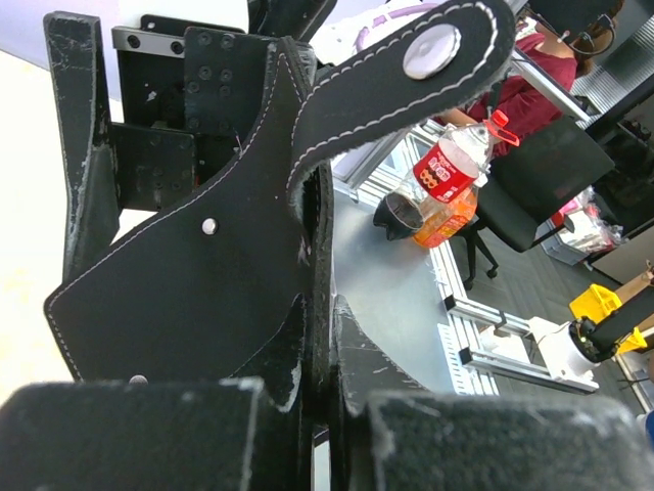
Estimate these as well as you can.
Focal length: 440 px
Please tell me the depth of the card holder near (x=189, y=286) as seen from the camera. Tell me briefly.
157 mm, roughly.
Please tell me the depth of the spot at (x=240, y=257) as seen from the camera. Tell me briefly.
149 mm, roughly.
Please tell me the depth of the spot at (x=635, y=122) as seen from the camera. Tell me briefly.
4119 mm, roughly.
